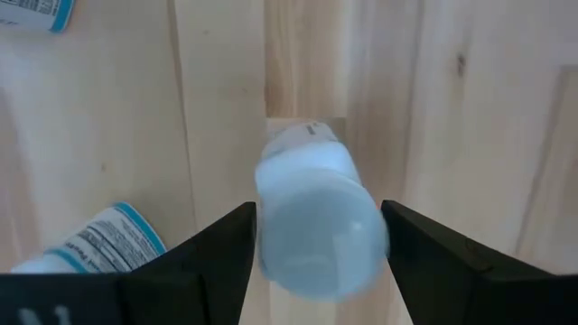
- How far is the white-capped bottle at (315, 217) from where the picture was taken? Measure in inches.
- about 3.4 inches
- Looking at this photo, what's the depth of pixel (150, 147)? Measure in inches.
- about 6.4 inches
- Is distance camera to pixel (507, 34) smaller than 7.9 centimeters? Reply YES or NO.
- NO
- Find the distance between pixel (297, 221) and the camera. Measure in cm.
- about 8.6 centimeters
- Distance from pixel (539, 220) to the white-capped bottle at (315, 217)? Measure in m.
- about 0.168 meters
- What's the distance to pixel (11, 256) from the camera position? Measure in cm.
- about 18.0 centimeters
